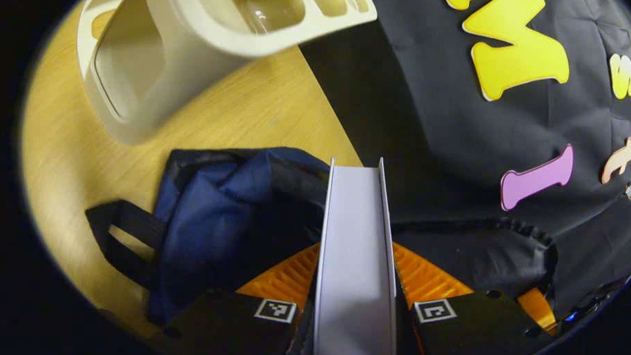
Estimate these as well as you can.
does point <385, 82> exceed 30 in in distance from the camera no
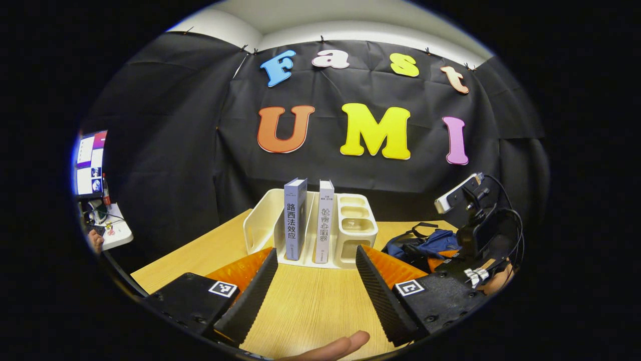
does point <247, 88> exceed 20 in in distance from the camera yes
